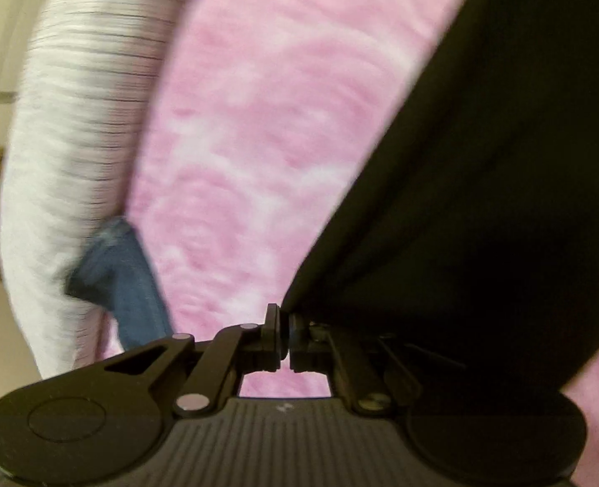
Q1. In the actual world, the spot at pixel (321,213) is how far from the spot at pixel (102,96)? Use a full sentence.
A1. A string stretched from the spot at pixel (321,213) to the spot at pixel (102,96) would measure 0.263 meters.

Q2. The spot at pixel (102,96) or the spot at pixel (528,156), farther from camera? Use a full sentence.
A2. Between the spot at pixel (528,156) and the spot at pixel (102,96), the one that lies farther from the camera is the spot at pixel (102,96).

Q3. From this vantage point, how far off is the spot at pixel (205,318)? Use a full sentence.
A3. The distance from the camera to the spot at pixel (205,318) is 0.285 meters.

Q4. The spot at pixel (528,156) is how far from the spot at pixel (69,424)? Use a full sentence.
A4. distance from the spot at pixel (69,424) to the spot at pixel (528,156) is roughly 0.197 meters

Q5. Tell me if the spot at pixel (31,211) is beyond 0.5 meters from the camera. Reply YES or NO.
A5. NO.

